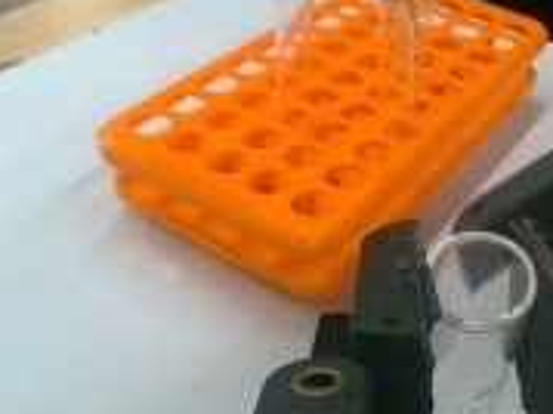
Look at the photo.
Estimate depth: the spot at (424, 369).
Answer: Its depth is about 7.8 centimeters.
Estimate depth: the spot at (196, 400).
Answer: Its depth is about 26.1 centimeters.
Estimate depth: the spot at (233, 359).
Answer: Its depth is about 27.4 centimeters.
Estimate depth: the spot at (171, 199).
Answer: Its depth is about 31.5 centimeters.
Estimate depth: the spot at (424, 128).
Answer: Its depth is about 31.4 centimeters.
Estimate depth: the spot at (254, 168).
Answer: Its depth is about 29.0 centimeters.
